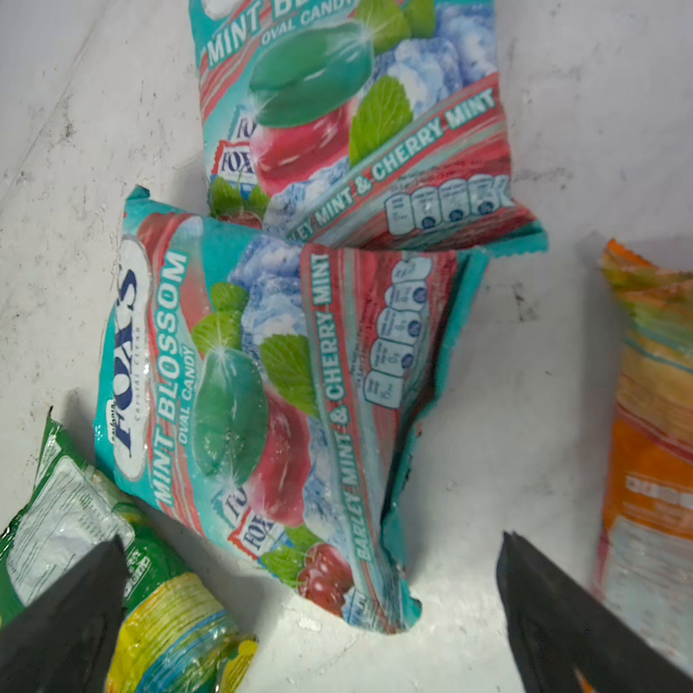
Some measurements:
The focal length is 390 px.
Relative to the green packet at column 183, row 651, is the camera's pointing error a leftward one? no
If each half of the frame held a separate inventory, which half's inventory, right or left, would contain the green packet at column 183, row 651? left
